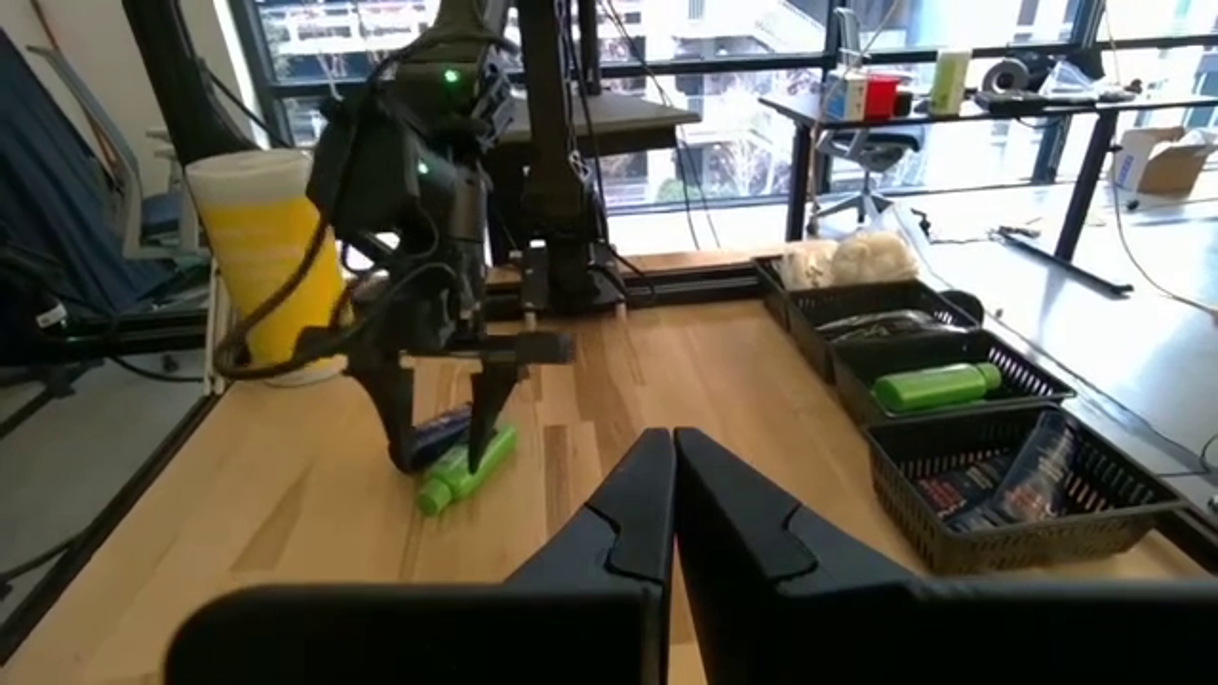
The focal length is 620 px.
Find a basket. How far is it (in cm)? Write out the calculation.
Location: (868, 360)
Edges: (836, 387), (1032, 362)
Size in pixels = √((1032 - 836)² + (387 - 362)²) = 198 px
Physical size ≈ 15.8 cm
Distance = focal length × physical size / size in pixels = 620 × 15.8 / 198 = 49.5 cm
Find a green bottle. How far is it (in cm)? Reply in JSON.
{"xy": [450, 482], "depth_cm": 45.2}
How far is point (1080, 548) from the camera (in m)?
0.38
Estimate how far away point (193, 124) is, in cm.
58.3
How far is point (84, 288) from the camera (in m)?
2.17
